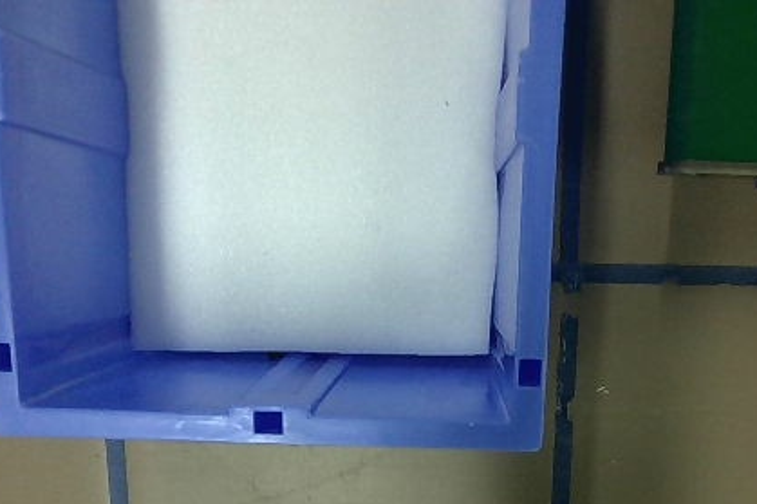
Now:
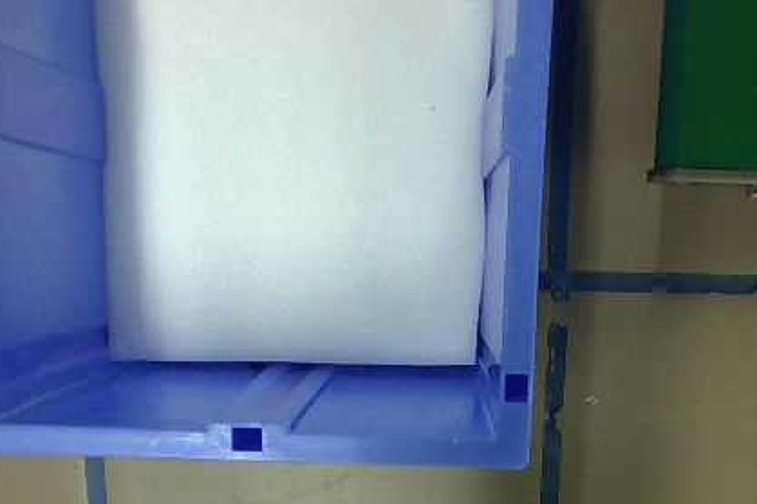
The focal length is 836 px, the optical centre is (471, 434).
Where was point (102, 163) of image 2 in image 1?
[125, 158]
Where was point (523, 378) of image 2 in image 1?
[536, 363]
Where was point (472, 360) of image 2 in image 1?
[485, 350]
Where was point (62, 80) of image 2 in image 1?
[88, 76]
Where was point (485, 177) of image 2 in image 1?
[498, 170]
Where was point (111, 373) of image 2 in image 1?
[133, 361]
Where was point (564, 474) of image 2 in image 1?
[576, 463]
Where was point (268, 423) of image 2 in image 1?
[288, 407]
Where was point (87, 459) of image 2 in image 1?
[110, 446]
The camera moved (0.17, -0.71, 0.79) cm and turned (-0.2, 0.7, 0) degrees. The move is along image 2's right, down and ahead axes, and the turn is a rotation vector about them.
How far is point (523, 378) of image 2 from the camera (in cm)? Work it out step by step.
In image 1: (536, 363)
Lens distortion: small
Corrected for the turn = (536, 363) rotated by (0.2, -0.7, 0) degrees = (526, 360)
Disparity in y = 360 − 378 = -18 px
Pixels from centre = 360 − 434 = -74 px
Depth = (focal length × move down − pixels from centre × move ahead) / disparity = (836 × (-0.71) − (-74) × 0.79) / (-18) = (-593.56 − (-58.46)) / (-18) = -535.1 / (-18) = 29.7 cm
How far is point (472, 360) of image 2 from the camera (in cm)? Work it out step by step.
In image 1: (485, 350)
Lens distortion: small
Corrected for the turn = (485, 350) rotated by (0.2, -0.7, 0) degrees = (475, 347)
Disparity in y = 347 − 360 = -13 px
Pixels from centre = 347 − 434 = -87 px
Depth = (focal length × move down − pixels from centre × move ahead) / disparity = (836 × (-0.71) − (-87) × 0.79) / (-13) = (-593.56 − (-68.73)) / (-13) = -524.83 / (-13) = 40.4 cm
